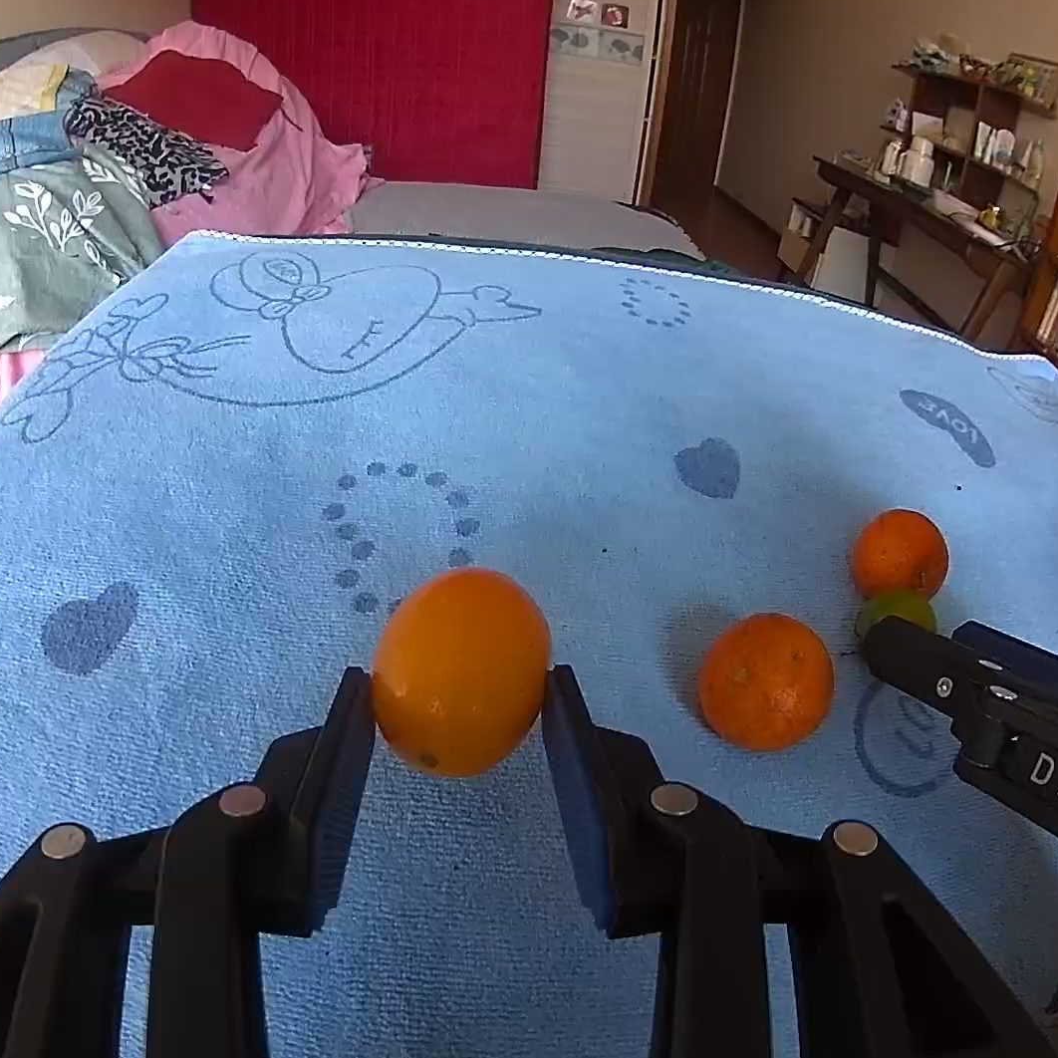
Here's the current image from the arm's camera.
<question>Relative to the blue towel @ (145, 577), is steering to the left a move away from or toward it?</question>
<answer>toward</answer>
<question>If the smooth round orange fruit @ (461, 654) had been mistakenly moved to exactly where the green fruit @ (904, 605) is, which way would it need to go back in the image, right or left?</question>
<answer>left</answer>
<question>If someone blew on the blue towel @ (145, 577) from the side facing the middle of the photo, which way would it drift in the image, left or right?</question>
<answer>left</answer>
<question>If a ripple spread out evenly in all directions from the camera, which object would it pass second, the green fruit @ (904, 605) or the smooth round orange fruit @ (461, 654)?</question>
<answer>the green fruit</answer>
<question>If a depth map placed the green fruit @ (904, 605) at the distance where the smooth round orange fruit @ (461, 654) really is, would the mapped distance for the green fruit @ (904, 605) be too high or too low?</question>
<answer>too low</answer>
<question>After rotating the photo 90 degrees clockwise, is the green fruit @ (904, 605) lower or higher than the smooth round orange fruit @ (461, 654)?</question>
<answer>lower</answer>
